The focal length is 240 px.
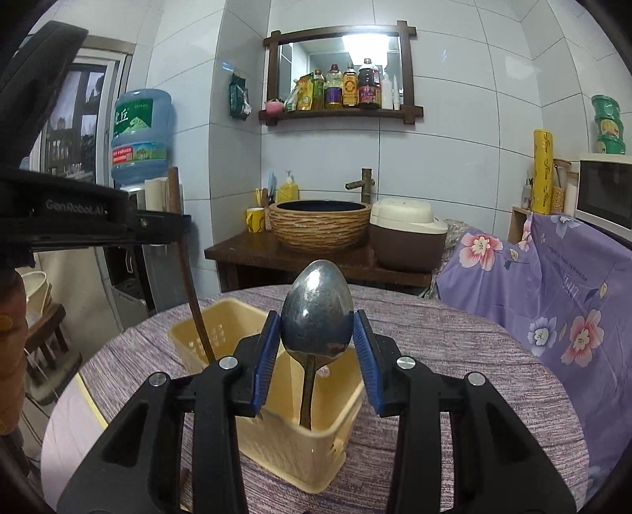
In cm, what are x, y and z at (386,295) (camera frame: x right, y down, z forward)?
(15.6, 9.0, 52.3)

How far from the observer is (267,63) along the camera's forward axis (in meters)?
0.980

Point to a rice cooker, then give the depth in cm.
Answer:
[407,233], 60.3 cm

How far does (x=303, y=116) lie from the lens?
0.998 metres

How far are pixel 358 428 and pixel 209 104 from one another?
1.035 metres

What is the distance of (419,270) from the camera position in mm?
653

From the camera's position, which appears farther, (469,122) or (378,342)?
(469,122)

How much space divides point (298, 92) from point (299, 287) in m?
1.110

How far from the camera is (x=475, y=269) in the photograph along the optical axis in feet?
1.890

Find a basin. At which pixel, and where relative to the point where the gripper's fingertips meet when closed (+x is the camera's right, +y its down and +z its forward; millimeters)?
[320,225], offset (9, -126, 608)

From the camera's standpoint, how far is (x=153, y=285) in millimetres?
788

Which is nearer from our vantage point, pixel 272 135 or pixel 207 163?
pixel 207 163

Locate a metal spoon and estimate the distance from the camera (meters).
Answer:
(316, 312), 0.114 meters

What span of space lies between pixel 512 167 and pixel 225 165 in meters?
1.313

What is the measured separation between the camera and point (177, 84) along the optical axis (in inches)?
29.03

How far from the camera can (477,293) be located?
0.560 m

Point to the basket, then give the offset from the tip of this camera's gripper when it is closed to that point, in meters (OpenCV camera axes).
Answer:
(284, 443), offset (-0.020, 0.076, -0.017)

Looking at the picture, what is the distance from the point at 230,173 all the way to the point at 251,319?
912 mm

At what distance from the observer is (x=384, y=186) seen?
104.5cm

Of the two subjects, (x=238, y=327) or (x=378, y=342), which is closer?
(x=378, y=342)

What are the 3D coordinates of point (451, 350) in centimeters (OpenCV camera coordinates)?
(22.2, 15.7, 33.4)

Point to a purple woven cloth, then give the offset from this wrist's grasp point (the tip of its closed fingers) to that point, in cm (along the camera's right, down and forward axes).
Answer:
(454,356), offset (22.0, 12.6, 19.1)

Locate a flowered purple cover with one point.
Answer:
(553,300)
